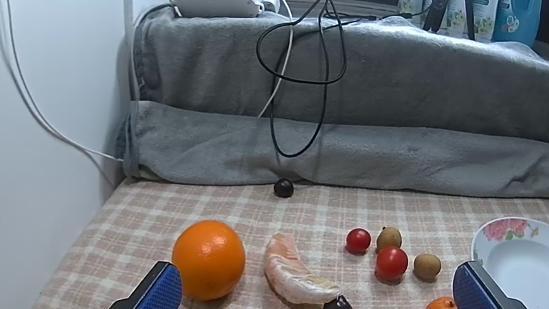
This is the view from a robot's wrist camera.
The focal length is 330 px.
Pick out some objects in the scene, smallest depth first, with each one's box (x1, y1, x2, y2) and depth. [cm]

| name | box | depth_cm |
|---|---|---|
| large orange fruit | [172, 220, 245, 300] | 24.5 |
| peeled pomelo segment | [264, 233, 340, 304] | 26.7 |
| red cherry tomato | [376, 246, 408, 282] | 29.3 |
| red cherry tomato | [346, 228, 371, 254] | 32.7 |
| dark round fruit | [274, 178, 294, 198] | 40.4 |

